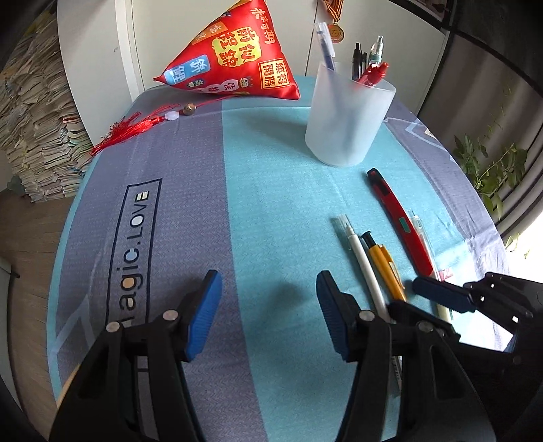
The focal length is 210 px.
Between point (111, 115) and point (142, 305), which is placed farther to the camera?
point (111, 115)

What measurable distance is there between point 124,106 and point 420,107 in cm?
113.4

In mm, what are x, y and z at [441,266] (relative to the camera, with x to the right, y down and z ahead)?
(162, 43, 148)

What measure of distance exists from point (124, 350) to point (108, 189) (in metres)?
0.177

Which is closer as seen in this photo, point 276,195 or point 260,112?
point 276,195

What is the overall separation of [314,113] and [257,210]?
113 millimetres

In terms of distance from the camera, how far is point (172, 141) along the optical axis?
208 mm

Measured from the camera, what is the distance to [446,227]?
6.95 inches

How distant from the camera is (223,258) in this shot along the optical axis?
14.1 centimetres

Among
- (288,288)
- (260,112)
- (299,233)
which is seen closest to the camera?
(288,288)

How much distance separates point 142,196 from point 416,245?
0.817ft

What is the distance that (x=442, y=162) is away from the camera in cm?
25.1

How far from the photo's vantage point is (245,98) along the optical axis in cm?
27.4

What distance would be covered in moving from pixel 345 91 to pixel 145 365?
24.7 centimetres

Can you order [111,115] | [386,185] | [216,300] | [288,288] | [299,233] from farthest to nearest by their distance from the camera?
[111,115] → [386,185] → [299,233] → [288,288] → [216,300]

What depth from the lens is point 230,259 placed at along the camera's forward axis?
0.463ft

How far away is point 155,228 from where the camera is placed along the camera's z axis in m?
0.147

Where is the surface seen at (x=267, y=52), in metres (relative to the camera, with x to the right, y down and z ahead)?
(-0.007, -0.230, 0.214)

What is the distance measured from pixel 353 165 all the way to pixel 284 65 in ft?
0.600

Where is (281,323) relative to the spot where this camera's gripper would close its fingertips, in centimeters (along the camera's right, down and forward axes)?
(0.6, 2.9, -1.1)

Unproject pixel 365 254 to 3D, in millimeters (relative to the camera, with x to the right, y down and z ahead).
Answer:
(69, 24, 144)

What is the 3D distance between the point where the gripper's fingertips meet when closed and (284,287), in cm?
1.2

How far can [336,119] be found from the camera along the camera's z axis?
0.164 metres

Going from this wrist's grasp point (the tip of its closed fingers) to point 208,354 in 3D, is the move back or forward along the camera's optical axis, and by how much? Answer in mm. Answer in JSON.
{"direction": "back", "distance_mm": 27}

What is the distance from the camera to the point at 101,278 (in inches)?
4.59

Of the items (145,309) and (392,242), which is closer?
(145,309)

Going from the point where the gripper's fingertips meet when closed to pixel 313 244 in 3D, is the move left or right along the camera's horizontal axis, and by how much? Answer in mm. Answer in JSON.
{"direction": "right", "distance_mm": 31}
